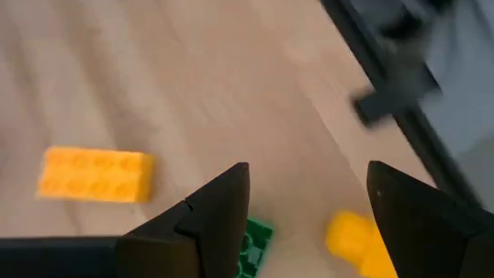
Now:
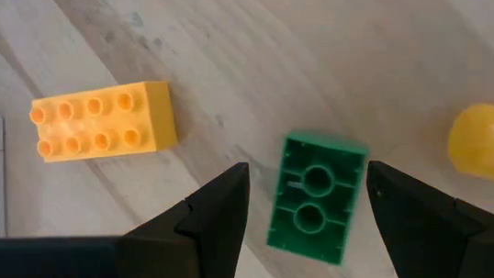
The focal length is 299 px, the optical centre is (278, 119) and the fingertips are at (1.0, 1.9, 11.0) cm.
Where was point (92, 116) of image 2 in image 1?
[95, 168]
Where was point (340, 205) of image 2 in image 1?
[252, 262]
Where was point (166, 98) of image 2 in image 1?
[150, 168]
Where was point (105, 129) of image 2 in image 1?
[101, 180]
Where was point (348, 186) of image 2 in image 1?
[259, 250]
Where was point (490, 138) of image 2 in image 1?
[345, 230]
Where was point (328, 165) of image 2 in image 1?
[250, 234]
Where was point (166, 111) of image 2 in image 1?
[148, 176]
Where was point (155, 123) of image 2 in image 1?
[139, 183]
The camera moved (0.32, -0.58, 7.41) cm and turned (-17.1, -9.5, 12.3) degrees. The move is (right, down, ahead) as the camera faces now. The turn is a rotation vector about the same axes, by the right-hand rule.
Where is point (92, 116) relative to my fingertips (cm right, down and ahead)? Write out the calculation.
Match in image 1: (95, 168)
Lens distortion: small
Corrected for the turn = (95, 168) rotated by (17.1, 9.5, -12.3) degrees = (164, 108)
Disparity in x = 164 - 92 = 72 px
Pixels from centre = 164 - 278 = -114 px
Depth = (focal length * move right - pixels from centre * move ahead) / disparity = (299 * 0.32 - (-114) * 7.41) / 72 = (95.68 - (-844.74)) / 72 = 940.42 / 72 = 13.1 cm
Right of the camera ≈ -8.3 cm
Down from the camera ≈ -0.1 cm
From the fingertips = (right, down, depth) - fingertips = (-8.3, -0.1, 13.1) - (1.0, 1.9, 11.0) = (-9.3, -2.0, 2.1) cm
Between the fingers? no
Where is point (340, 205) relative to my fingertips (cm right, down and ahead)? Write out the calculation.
Match in image 1: (252, 262)
Lens distortion: small
Corrected for the turn = (252, 262) rotated by (17.1, 9.5, -12.3) degrees = (321, 161)
Disparity in y = 161 - 205 = -44 px
Pixels from centre = 161 - 119 = 42 px
Depth = (focal length * move down - pixels from centre * move ahead) / disparity = (299 * (-0.58) - 42 * 7.41) / (-44) = (-173.42 - 311.22) / (-44) = -484.64 / (-44) = 11.0 cm
Right of the camera = (x - centre x) * depth / focal length = (340 - 278) * 11.0 / 299 = 2.3 cm
Down from the camera = (y - centre y) * depth / focal length = (205 - 119) * 11.0 / 299 = 3.2 cm
From the fingertips = (right, down, depth) - fingertips = (2.3, 3.2, 11.0) - (1.0, 1.9, 11.0) = (1.3, 1.3, 0.0) cm
Between the fingers? maybe
